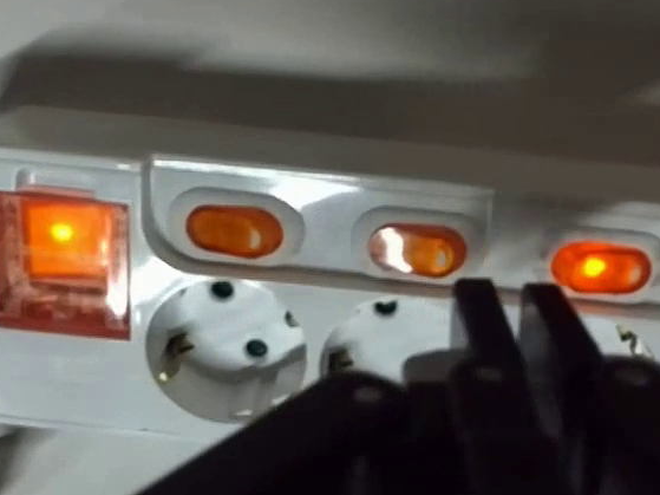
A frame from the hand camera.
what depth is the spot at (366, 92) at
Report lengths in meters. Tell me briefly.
I'd estimate 0.220 m.
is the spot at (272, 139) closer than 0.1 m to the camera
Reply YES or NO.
NO
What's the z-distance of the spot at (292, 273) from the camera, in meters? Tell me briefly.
0.202 m from the camera.
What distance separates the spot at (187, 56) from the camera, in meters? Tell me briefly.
0.220 m or so.
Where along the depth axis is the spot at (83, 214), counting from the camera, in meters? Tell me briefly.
Close to 0.199 m.
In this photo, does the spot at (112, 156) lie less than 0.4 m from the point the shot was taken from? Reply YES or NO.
YES
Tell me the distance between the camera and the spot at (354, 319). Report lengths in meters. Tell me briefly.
Roughly 0.217 m from the viewpoint.
